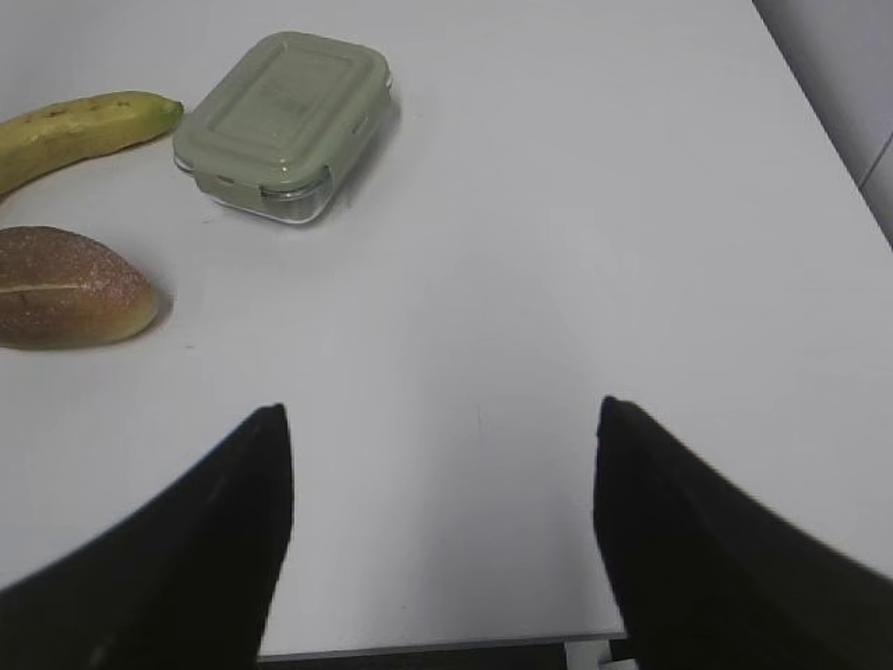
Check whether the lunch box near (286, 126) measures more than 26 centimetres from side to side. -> no
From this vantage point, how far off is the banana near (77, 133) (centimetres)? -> 47.1
